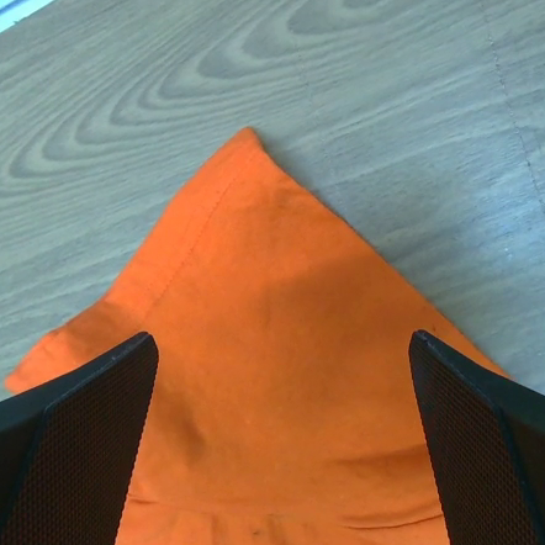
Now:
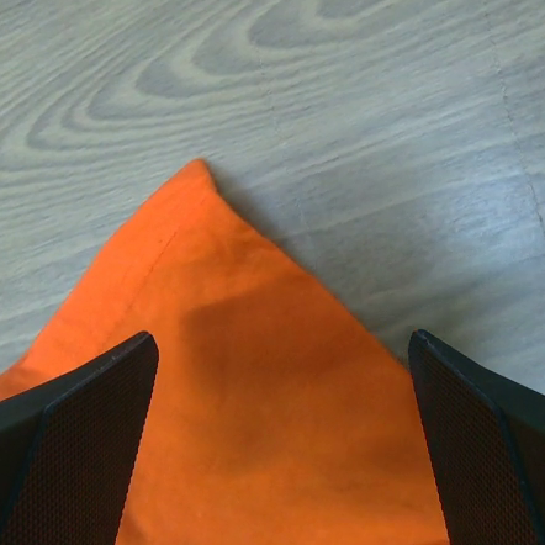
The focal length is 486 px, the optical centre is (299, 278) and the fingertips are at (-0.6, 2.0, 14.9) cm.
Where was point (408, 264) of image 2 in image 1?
[420, 206]
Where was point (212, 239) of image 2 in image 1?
[259, 192]
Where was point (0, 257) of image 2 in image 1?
[87, 214]
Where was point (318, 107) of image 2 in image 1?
[344, 81]
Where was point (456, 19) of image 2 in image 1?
[456, 3]
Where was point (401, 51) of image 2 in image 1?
[411, 31]
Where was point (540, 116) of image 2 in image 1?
[527, 79]
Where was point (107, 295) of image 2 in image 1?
[173, 242]
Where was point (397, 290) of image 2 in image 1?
[411, 228]
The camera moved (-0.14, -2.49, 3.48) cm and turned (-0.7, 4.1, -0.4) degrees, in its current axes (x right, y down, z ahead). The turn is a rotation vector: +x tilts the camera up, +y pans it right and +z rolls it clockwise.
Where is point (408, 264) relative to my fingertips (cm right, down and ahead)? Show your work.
Same point in image 1: (420, 206)
Lens distortion: small
Without the rotation = (420, 206) rotated by (0.7, -4.1, 0.4) degrees = (384, 202)
Shift in y = 202 - 264 = -62 px
Pixels from centre = 202 - 278 = -76 px
Depth = (focal length * move down - pixels from centre * move ahead) / shift = (486 * (-2.49) - (-76) * 3.48) / (-62) = (-1210.14 - (-264.48)) / (-62) = -945.66 / (-62) = 15.3 cm
Right of the camera = (x - centre x) * depth / focal length = (408 - 299) * 15.3 / 486 = 3.4 cm
Down from the camera = (y - centre y) * depth / focal length = (264 - 278) * 15.3 / 486 = -0.4 cm
From the fingertips = (right, down, depth) - fingertips = (3.4, -0.4, 15.3) - (-0.6, 2.0, 14.9) = (4.0, -2.4, 0.4) cm
Between the fingers? no
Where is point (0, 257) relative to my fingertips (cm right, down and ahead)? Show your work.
Same point in image 1: (87, 214)
Lens distortion: small
Without the rotation = (87, 214) rotated by (0.7, -4.1, 0.4) degrees = (44, 204)
Shift in y = 204 - 257 = -53 px
Pixels from centre = 204 - 278 = -74 px
Depth = (focal length * move down - pixels from centre * move ahead) / shift = (486 * (-2.49) - (-74) * 3.48) / (-53) = (-1210.14 - (-257.52)) / (-53) = -952.62 / (-53) = 18.0 cm
Right of the camera = (x - centre x) * depth / focal length = (0 - 299) * 18.0 / 486 = -11.1 cm
Down from the camera = (y - centre y) * depth / focal length = (257 - 278) * 18.0 / 486 = -0.8 cm
From the fingertips = (right, down, depth) - fingertips = (-11.1, -0.8, 18.0) - (-0.6, 2.0, 14.9) = (-10.5, -2.8, 3.1) cm
Between the fingers? no
